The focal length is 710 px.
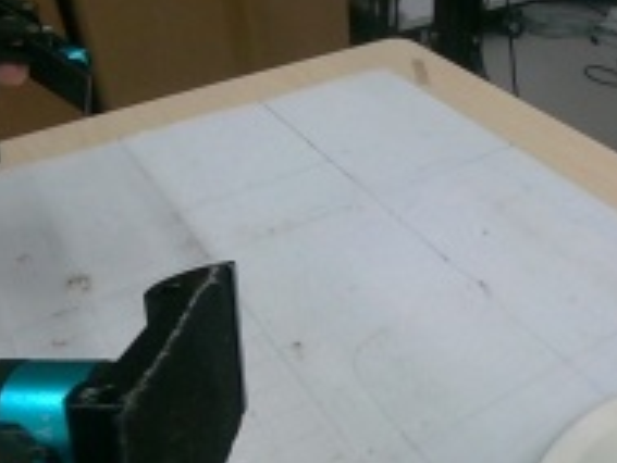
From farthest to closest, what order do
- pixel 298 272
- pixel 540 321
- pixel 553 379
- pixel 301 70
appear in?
pixel 301 70 > pixel 298 272 > pixel 540 321 > pixel 553 379

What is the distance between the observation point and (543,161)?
0.562 m

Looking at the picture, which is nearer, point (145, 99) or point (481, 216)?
point (481, 216)

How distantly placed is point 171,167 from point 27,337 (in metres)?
0.195

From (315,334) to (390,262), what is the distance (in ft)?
0.257

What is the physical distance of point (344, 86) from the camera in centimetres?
67.7

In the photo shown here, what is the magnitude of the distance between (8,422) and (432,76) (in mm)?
686

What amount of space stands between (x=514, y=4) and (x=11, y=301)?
258.3cm

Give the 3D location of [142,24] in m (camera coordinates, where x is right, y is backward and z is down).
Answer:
(-0.413, -1.902, -0.522)

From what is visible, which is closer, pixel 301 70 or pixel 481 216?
pixel 481 216

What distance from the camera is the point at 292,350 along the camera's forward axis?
1.305ft

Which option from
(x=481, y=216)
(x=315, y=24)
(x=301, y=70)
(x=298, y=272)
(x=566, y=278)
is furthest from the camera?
(x=315, y=24)

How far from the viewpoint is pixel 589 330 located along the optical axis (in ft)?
1.257

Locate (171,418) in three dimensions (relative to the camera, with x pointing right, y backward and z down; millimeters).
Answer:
(-15, -81, 21)

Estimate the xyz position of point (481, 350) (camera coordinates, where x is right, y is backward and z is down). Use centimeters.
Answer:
(9.6, -38.1, 6.6)

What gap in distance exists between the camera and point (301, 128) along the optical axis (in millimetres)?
612

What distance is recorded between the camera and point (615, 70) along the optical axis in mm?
2192

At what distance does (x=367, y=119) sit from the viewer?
617mm

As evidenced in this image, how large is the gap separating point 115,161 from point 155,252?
138 mm

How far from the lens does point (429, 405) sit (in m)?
0.353

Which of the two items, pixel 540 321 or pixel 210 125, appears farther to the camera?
pixel 210 125

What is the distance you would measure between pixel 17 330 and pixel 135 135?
23.9 centimetres

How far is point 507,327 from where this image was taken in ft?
1.288
